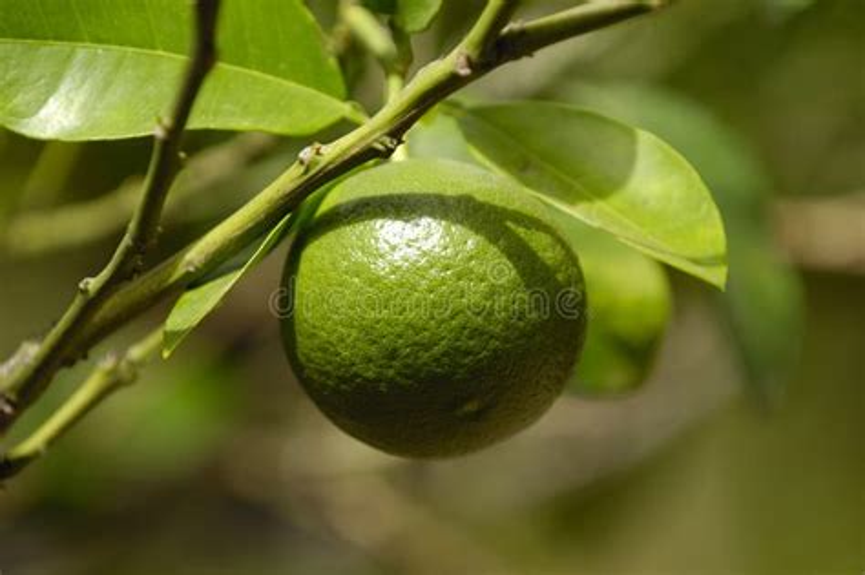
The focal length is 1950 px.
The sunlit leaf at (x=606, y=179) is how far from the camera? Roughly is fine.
approximately 0.38 m
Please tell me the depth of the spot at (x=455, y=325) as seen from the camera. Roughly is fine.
approximately 0.35 m
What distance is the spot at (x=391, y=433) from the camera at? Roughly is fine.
approximately 0.36 m
